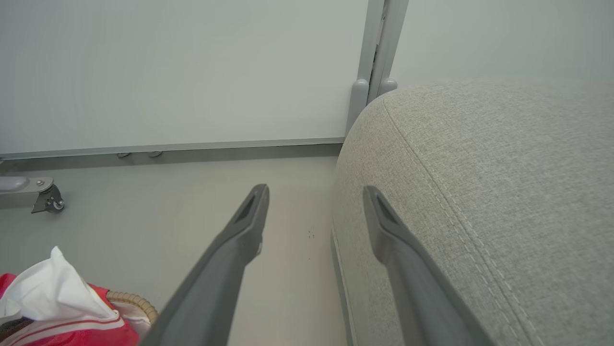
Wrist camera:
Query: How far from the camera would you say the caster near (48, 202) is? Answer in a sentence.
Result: The z-distance from the camera to the caster near (48, 202) is 54.7 cm.
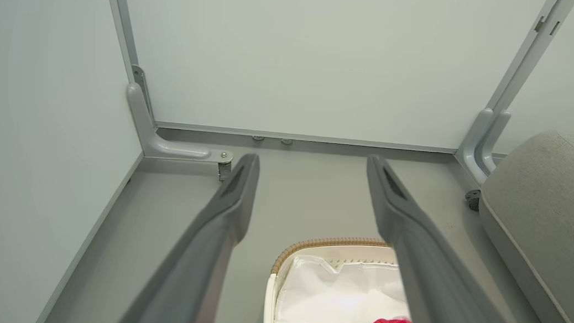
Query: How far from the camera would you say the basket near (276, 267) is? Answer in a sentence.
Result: The z-distance from the camera to the basket near (276, 267) is 42.6 cm.
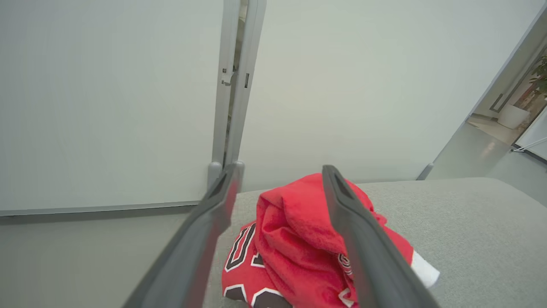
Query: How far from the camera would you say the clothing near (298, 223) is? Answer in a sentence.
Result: The z-distance from the camera to the clothing near (298, 223) is 18.2 cm.
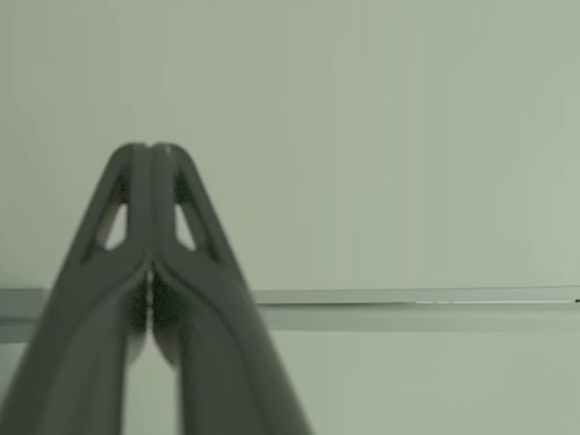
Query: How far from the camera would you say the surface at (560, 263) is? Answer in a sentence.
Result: The z-distance from the camera to the surface at (560, 263) is 94.9 cm.
